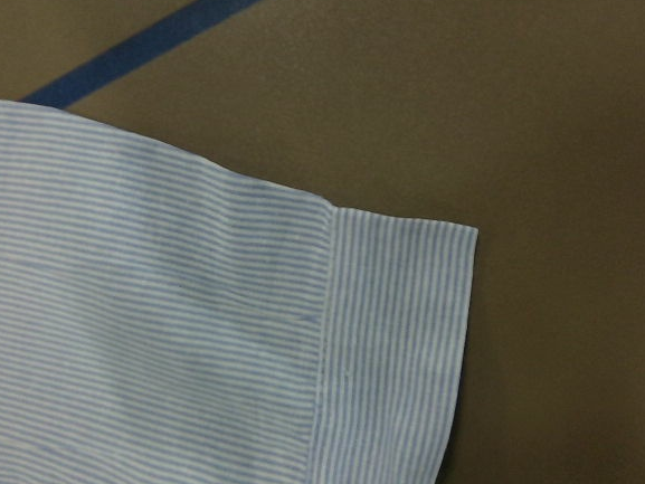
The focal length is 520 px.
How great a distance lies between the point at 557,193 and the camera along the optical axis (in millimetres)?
155

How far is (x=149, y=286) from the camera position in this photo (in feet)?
0.560

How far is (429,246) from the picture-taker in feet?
0.517

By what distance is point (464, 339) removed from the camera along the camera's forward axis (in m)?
0.157

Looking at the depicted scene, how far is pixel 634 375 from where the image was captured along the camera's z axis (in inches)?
6.07

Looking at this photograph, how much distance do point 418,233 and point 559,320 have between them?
0.167 feet

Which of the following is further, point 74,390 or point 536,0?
point 74,390

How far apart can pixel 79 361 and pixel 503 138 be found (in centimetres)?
15.9

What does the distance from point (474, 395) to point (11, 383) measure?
0.526ft

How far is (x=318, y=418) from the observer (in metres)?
0.162

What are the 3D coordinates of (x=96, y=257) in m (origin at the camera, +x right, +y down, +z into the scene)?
(-0.076, 0.005, 0.175)

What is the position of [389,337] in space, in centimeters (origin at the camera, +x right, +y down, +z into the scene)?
(2.1, 3.0, 16.0)

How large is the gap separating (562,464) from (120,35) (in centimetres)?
19.9

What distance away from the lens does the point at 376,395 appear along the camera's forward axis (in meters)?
0.161

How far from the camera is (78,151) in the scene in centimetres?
17.5

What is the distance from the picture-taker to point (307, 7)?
0.164 m

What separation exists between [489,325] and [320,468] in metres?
0.069

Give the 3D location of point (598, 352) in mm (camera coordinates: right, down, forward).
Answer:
(84, 34, 155)

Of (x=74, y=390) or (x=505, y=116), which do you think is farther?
(x=74, y=390)

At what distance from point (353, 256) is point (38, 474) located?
0.136 meters
